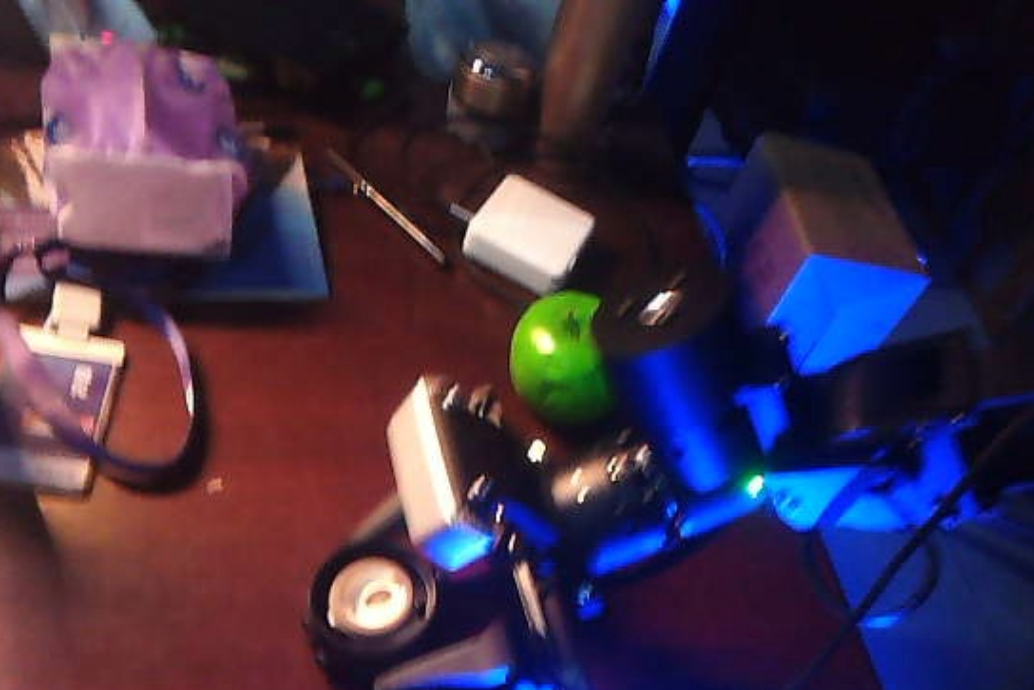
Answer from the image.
Tell me how wide the white charger at (529, 232) is. Roughly is fine. 3 inches
What's the depth to the white charger at (529, 232)? Roughly is fine. 25 inches
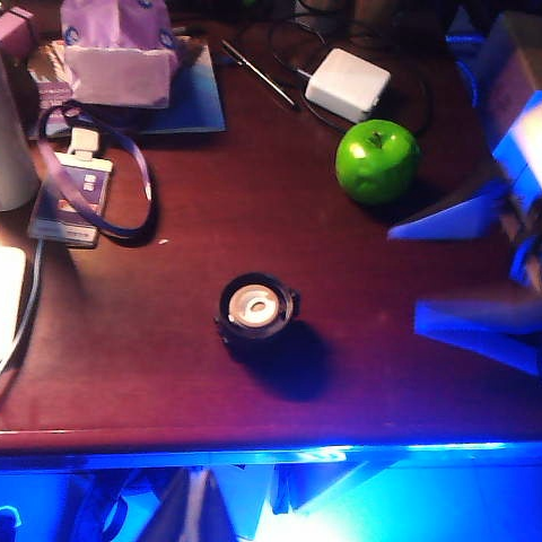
Tell me how wide the apple is. Roughly is fine. 3 inches
What's the depth to the apple? Roughly is fine. 19 inches
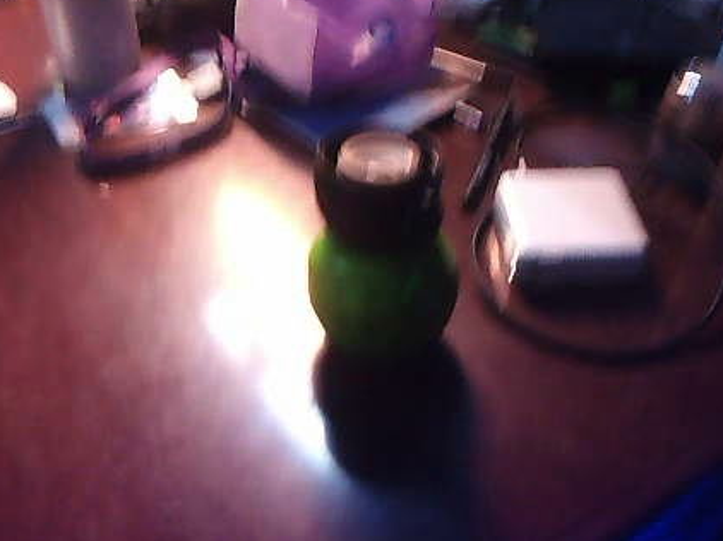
Tell me how wide the white power adapter is. Roughly is fine. 4 inches
What's the depth to the white power adapter? Roughly is fine. 19 inches
